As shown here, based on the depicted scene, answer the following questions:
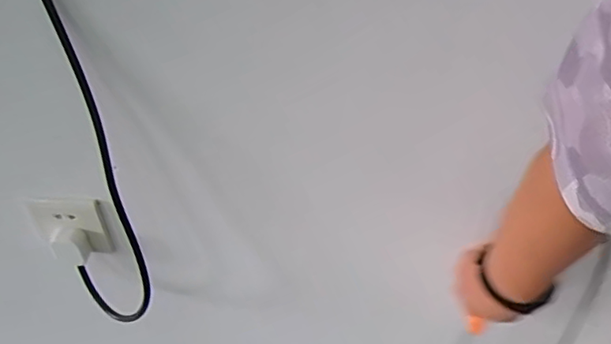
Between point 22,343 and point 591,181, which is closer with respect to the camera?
point 591,181

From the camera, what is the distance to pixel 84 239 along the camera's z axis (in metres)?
0.704

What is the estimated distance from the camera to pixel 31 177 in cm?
64.4

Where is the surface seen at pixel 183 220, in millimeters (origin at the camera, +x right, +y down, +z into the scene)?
(-150, 60, 710)

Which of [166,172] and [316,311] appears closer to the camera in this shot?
[166,172]

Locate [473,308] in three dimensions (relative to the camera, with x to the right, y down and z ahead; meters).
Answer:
(0.185, 0.150, 0.638)

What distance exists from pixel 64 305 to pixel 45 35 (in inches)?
18.23

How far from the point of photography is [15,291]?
0.813 meters

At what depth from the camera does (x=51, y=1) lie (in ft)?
1.749

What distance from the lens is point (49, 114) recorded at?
1.985 feet

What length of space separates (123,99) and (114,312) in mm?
289

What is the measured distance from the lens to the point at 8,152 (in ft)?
2.012

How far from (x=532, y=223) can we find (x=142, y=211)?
443 millimetres

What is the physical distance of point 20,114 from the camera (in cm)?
59.4

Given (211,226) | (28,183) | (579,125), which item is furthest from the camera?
(211,226)

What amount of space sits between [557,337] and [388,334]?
20.9cm

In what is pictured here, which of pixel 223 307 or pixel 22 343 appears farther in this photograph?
pixel 22 343

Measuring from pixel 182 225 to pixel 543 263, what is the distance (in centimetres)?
42.2

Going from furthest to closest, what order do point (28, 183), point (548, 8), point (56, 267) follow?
1. point (56, 267)
2. point (28, 183)
3. point (548, 8)

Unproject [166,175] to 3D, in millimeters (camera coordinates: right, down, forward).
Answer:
(-161, 4, 669)

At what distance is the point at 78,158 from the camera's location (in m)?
0.647

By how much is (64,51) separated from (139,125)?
104mm

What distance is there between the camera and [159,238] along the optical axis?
0.715 m
